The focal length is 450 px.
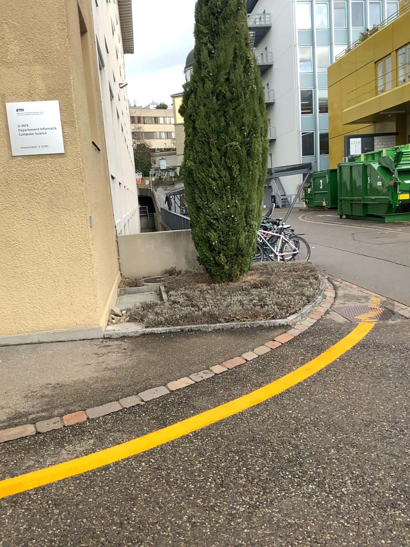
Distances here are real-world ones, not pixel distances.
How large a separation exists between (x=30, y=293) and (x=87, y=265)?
65 cm

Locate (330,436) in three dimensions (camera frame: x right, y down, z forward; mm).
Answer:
(800, 1060, 2859)

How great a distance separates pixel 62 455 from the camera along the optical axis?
2734 millimetres

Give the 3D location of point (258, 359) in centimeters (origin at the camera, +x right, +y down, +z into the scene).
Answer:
(50, 84, 418)

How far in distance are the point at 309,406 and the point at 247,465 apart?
85 centimetres

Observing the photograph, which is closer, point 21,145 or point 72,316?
point 21,145

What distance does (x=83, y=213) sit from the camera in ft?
15.5

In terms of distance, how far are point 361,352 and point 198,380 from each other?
155 centimetres

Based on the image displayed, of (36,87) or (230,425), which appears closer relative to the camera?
(230,425)

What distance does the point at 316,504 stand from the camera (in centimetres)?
225

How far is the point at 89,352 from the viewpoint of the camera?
4430 mm

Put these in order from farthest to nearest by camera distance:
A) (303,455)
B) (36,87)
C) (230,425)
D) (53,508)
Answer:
(36,87)
(230,425)
(303,455)
(53,508)

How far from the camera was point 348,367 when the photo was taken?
3875 millimetres

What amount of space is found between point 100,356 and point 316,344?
6.87 feet

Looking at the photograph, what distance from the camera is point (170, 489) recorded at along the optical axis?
2396 mm

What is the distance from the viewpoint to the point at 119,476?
2.52 m

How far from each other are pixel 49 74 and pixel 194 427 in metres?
3.62

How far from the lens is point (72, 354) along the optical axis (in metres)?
4.37

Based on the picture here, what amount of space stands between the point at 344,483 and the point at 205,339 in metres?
2.47

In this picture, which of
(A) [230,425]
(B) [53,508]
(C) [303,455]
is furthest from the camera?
(A) [230,425]

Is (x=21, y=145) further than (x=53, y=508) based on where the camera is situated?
Yes

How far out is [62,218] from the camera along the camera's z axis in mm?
4648

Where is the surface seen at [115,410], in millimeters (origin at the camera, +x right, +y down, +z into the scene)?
(-643, 1034, 3289)
